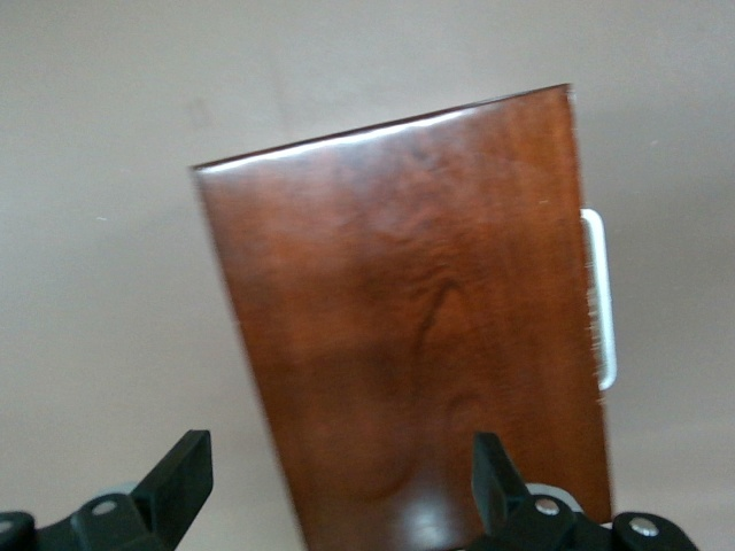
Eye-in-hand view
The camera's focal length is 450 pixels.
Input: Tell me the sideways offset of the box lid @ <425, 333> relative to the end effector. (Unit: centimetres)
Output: 4.9 right
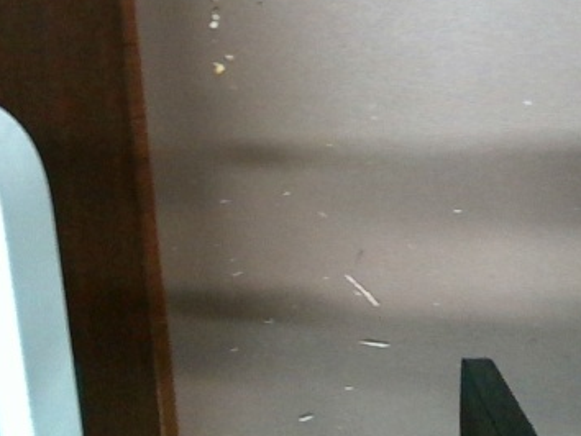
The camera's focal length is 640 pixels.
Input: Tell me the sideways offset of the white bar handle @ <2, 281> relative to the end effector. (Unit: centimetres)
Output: 3.9 left
